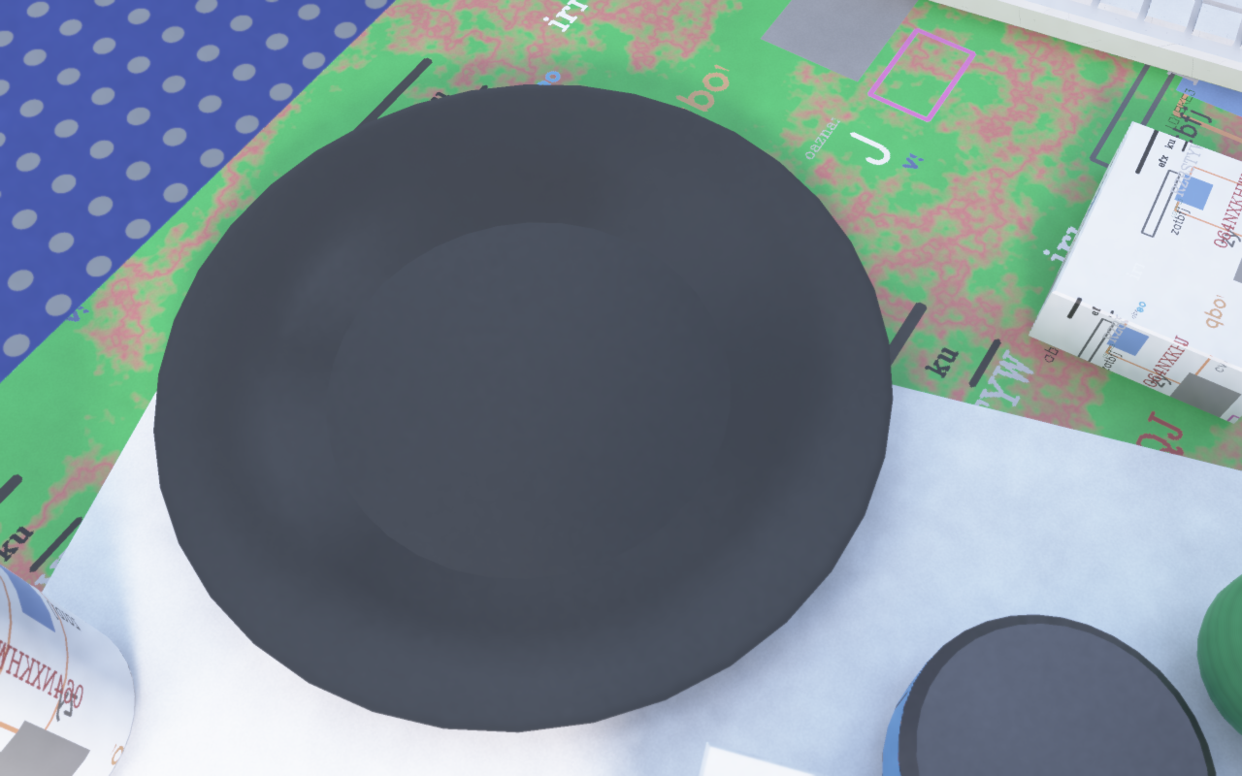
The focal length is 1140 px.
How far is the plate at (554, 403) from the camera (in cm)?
37.7
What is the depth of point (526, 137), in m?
0.443
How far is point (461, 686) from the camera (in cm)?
33.8
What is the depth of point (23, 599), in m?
0.299
